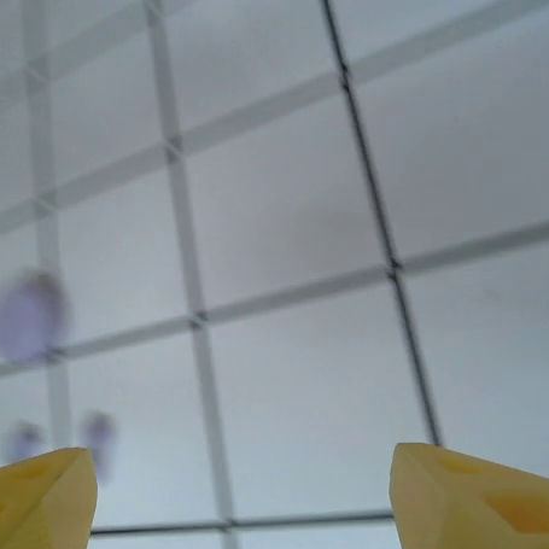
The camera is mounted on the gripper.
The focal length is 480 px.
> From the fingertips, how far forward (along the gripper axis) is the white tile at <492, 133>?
142 millimetres.
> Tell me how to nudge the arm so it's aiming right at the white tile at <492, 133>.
Right 108 millimetres and up 44 millimetres.
